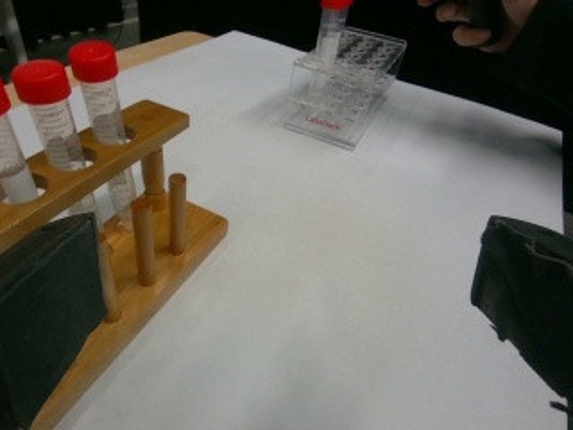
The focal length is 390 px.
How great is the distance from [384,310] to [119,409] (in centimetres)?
16.3

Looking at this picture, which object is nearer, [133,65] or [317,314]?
[317,314]

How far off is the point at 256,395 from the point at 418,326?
0.11 m

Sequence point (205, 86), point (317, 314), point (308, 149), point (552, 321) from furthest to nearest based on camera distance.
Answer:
point (205, 86) > point (308, 149) > point (317, 314) > point (552, 321)

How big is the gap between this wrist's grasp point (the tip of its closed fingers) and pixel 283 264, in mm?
159

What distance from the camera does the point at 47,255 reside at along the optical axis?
64 mm

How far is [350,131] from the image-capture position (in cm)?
39.8

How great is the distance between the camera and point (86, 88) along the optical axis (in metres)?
0.17

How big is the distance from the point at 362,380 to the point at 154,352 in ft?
0.37

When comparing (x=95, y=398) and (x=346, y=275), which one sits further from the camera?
(x=346, y=275)

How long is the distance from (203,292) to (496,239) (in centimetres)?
18.8

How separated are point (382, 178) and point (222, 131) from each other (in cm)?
16.4

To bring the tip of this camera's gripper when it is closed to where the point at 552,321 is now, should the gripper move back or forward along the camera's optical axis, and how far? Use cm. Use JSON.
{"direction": "back", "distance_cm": 4.1}

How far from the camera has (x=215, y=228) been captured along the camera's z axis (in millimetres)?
265

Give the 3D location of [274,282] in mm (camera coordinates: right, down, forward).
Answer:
(-8, 44, 257)

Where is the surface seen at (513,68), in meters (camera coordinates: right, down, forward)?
(0.218, -0.141, 0.396)

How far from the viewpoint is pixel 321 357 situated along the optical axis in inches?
8.67

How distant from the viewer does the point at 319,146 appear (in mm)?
404

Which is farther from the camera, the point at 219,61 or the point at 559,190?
the point at 219,61

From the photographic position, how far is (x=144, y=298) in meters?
0.21

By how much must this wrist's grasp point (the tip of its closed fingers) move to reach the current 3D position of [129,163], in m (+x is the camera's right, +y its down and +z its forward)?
(-0.082, -0.035, 0.086)

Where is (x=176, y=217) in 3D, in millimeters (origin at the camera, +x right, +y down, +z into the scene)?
(-64, 2, 220)

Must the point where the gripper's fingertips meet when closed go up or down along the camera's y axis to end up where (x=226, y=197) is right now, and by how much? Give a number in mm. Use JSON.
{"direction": "up", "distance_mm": 22}

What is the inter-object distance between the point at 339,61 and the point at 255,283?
256 mm

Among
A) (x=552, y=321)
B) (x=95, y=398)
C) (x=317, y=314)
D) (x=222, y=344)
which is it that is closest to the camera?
(x=552, y=321)

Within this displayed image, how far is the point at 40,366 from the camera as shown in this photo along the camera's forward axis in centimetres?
6.3

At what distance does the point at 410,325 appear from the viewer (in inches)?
9.76
